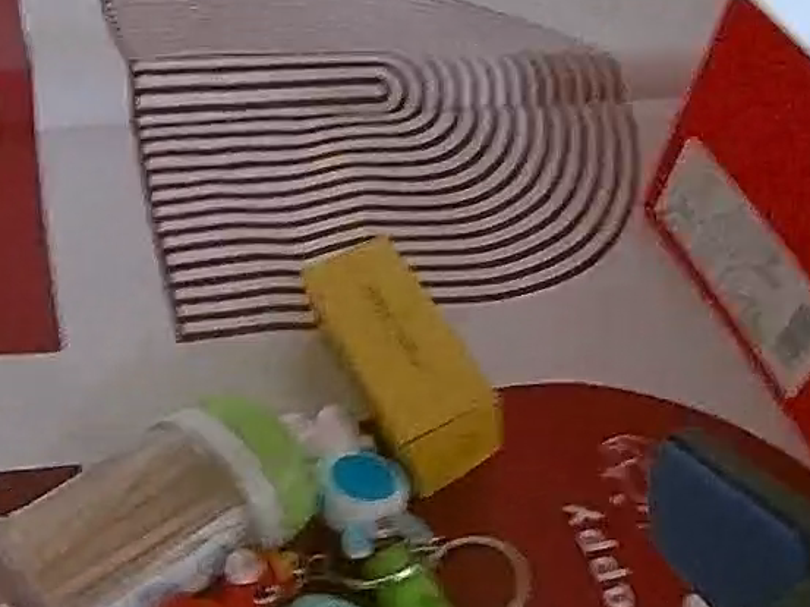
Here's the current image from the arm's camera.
> How far off is the yellow block at x=409, y=362 from whoever took this picture (centimetres)?
31.1
> Please, the length of the yellow block at x=409, y=362 (centimetres)?
7.8
> Is the breadth of the yellow block at x=409, y=362 smaller than 5 centimetres?
yes
